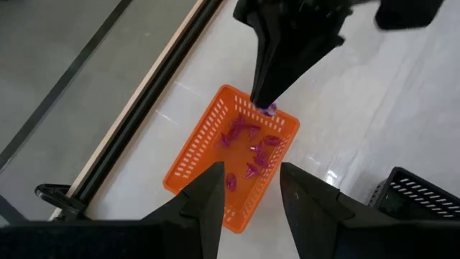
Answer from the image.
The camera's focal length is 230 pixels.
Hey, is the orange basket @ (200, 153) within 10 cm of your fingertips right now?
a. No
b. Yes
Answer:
a
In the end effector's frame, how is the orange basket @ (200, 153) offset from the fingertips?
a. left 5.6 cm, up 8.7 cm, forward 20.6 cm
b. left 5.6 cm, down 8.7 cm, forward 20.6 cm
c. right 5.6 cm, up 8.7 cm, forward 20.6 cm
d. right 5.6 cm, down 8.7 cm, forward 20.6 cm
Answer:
b
